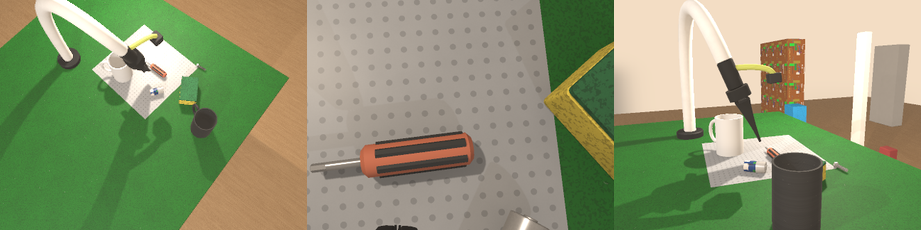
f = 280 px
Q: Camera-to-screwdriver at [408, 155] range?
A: 171 millimeters
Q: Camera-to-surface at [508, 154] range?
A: 203 millimeters
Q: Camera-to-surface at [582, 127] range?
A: 193 millimeters
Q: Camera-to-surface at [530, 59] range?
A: 216 millimeters
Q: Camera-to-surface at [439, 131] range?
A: 198 millimeters
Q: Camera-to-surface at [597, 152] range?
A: 201 millimeters
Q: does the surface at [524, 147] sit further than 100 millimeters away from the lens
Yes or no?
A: Yes
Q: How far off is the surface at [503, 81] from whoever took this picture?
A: 211 millimeters
